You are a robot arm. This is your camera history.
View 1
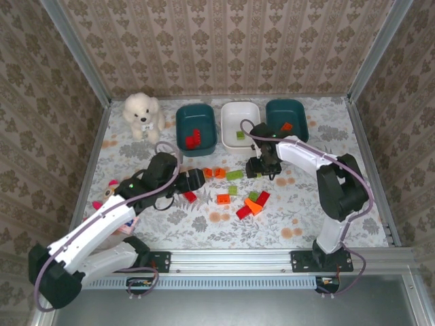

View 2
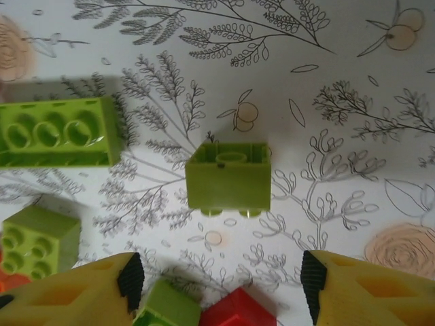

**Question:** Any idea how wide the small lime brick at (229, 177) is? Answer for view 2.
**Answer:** 3.1 centimeters

